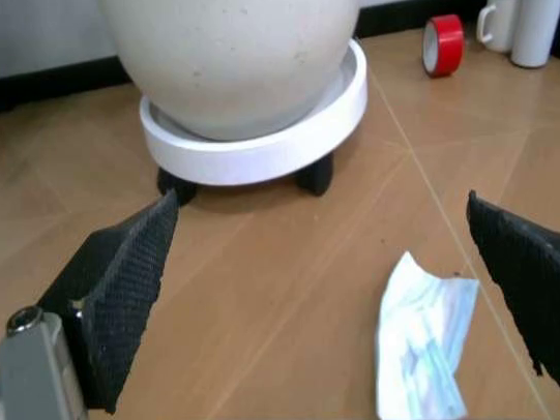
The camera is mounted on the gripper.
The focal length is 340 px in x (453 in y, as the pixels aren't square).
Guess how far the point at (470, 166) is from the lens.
52.7 cm
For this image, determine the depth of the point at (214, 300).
43.5 cm
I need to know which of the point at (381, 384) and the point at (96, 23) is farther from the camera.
the point at (96, 23)
